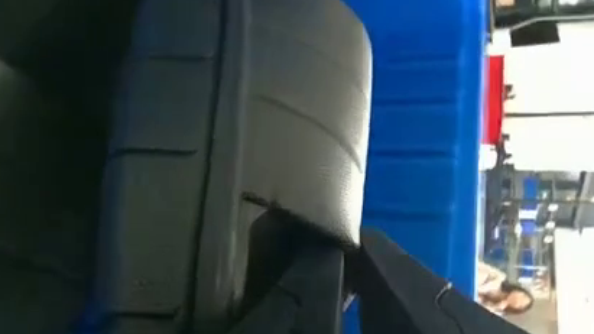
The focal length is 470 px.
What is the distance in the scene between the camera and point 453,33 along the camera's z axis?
24.0 centimetres

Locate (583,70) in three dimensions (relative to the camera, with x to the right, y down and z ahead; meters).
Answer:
(2.587, -0.874, 4.115)

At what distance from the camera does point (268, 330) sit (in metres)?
0.06

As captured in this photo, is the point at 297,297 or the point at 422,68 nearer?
the point at 297,297

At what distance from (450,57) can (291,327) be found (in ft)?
0.67

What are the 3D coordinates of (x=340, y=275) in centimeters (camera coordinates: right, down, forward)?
(0.7, 1.8, 7.9)

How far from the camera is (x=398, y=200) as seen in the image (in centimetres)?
19.5

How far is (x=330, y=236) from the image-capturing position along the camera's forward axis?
3.76 inches

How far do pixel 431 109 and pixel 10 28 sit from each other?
0.548 ft

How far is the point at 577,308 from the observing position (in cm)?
356.3

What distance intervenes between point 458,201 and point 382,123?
2.14 inches

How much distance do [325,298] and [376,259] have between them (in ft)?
0.07

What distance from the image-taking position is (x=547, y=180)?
392.2 centimetres

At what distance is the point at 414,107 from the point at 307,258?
0.15m

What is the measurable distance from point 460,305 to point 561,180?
4427 millimetres

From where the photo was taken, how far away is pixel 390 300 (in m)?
0.08

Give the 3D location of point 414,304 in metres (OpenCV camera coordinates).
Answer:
(0.017, 0.020, 0.069)

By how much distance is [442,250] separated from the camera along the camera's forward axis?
0.18m

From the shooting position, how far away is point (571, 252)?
3.70 m
